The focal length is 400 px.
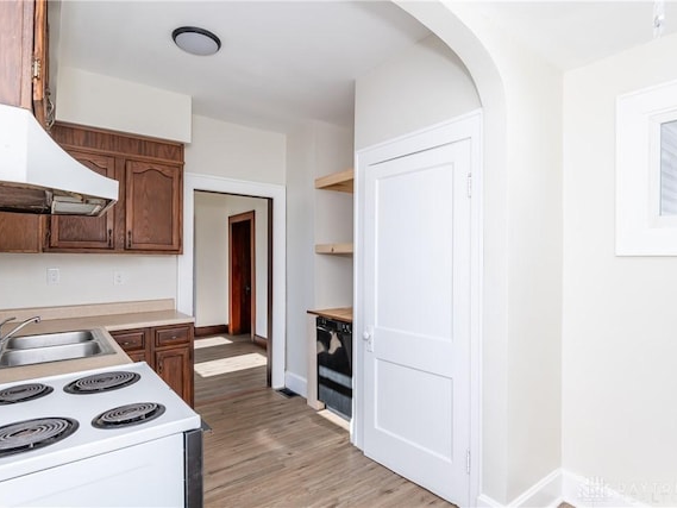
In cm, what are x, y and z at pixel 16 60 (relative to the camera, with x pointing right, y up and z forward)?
(-64, 39, 78)

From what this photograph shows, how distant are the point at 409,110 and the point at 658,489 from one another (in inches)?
92.2

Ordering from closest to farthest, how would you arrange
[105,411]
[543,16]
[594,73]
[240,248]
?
1. [105,411]
2. [543,16]
3. [594,73]
4. [240,248]

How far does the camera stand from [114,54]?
8.20 ft

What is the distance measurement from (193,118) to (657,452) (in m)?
3.92

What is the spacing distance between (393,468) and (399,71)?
246cm

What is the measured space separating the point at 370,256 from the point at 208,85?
174 cm

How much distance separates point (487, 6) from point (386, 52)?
78cm

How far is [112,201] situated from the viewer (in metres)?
1.25

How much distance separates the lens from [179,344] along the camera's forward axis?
9.67 feet

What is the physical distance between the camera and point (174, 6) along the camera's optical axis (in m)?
1.99

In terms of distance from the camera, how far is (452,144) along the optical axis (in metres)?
2.18

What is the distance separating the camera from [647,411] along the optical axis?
2.02 m

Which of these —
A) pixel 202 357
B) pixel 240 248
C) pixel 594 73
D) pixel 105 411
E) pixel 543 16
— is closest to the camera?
pixel 105 411

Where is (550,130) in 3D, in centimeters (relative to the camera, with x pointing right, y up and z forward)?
(115, 67, 220)

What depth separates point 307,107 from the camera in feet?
11.1

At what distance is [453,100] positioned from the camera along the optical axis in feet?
7.14

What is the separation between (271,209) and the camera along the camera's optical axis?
4.14 metres

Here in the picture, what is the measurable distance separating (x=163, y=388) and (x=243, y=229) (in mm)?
5413

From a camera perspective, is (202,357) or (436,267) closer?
(436,267)

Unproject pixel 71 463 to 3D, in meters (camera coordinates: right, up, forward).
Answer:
(-0.71, -0.56, 1.05)

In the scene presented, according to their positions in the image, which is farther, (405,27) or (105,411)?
(405,27)

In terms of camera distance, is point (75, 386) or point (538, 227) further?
point (538, 227)
